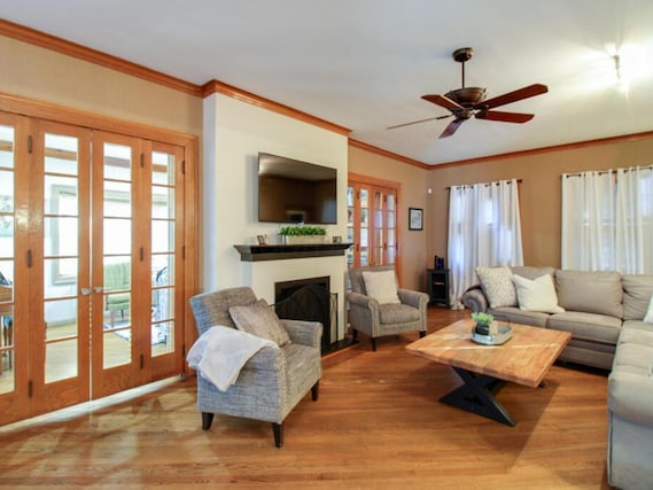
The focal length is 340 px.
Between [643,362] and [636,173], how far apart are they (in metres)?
3.31

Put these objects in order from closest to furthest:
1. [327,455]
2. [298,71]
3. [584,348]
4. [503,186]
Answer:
[327,455], [298,71], [584,348], [503,186]

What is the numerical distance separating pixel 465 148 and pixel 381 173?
1.32m

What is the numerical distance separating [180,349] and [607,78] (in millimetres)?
4477

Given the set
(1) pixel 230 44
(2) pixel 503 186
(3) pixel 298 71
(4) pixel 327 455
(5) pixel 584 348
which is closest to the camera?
(4) pixel 327 455

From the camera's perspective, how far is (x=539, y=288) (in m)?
3.90

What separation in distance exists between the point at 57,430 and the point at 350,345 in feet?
9.04

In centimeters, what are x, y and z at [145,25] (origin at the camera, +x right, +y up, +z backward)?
(-121, 146, -218)

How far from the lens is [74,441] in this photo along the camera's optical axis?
209 cm

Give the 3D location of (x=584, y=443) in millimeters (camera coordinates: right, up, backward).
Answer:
(1625, -1253, -2184)

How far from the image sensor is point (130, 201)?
2705mm

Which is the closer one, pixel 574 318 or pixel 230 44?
pixel 230 44

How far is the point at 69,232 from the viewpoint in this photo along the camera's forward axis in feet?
7.97

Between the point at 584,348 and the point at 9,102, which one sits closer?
the point at 9,102

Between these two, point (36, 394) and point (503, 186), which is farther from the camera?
point (503, 186)

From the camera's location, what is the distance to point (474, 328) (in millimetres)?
2832

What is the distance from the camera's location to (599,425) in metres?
2.39

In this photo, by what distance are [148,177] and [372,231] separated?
11.1 feet

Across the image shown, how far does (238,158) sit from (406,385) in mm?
2599

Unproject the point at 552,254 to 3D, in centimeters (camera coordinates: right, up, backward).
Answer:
(346, -14, -529)

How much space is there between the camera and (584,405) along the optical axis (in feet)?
8.76

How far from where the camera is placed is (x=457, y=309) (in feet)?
19.7

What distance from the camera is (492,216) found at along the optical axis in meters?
5.75
